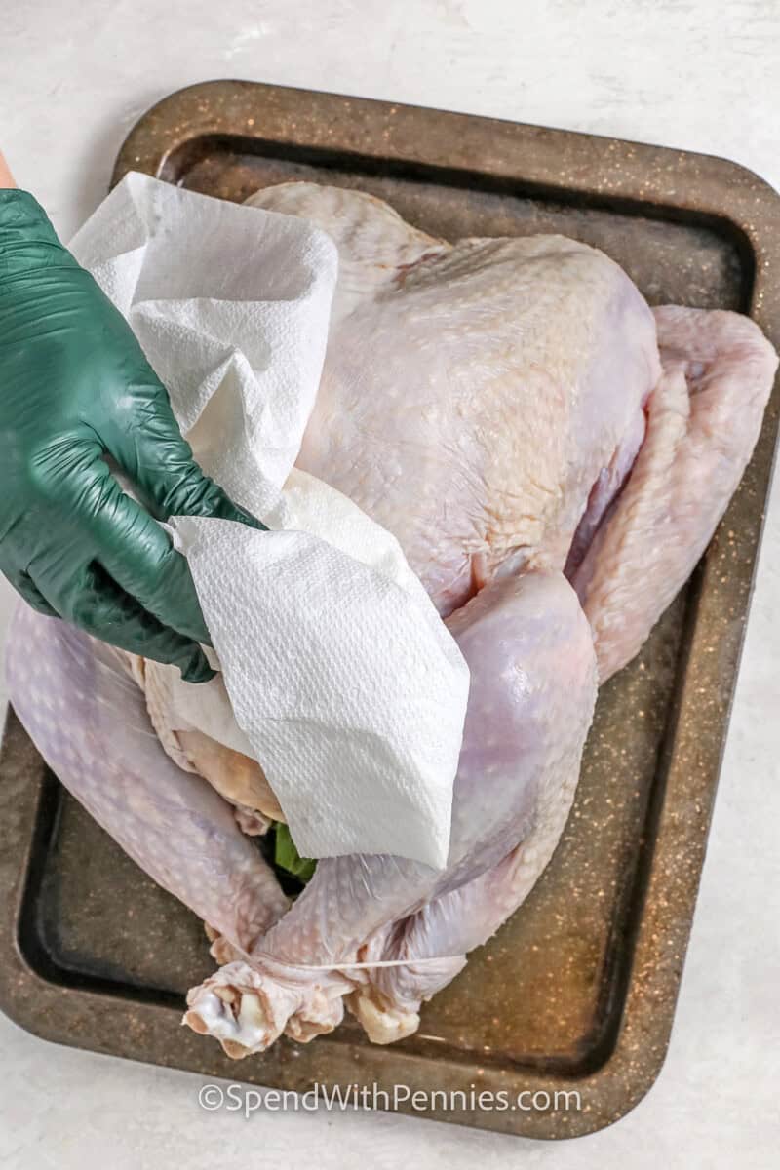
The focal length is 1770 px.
Guess how far the crumpled paper towel at (320,562) is from the lens. (Unit: centimetres)
Answer: It's about 61.3 centimeters away.
In this photo, does the spot at (706,271) lie less than 160 centimeters from the point the shot was taken from?
Answer: yes
How far is the spot at (539,994) from me, looking through this camera (centimetres)?
Answer: The spot at (539,994) sits about 79.8 centimeters away.
Estimate depth: the spot at (742,72). (Unit: centimetres)
Answer: 84.7 centimeters from the camera.
Tell me the distance between the camera and the spot at (643,737). (Unit: centimetres)
Answer: Roughly 80.4 centimeters.
